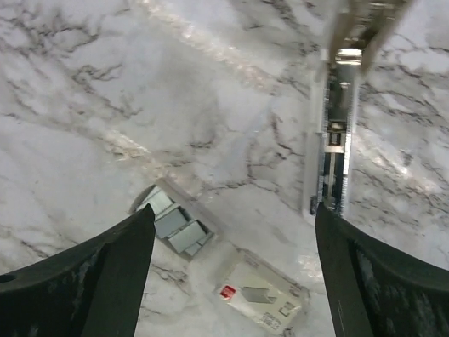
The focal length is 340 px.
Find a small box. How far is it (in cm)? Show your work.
Pixel: (254, 288)
Opposite edges: (227, 270), (295, 315)
Apparent size = sqrt((295 - 227)**2 + (315 - 270)**2) = 82 px
Real size ~ 5.5 cm
Distance from the camera = focal length * real size / apparent size = 340 * 5.5 / 82 = 22.8 cm
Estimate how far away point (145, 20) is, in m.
0.215
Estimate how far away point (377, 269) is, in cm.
8.1
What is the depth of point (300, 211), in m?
0.230
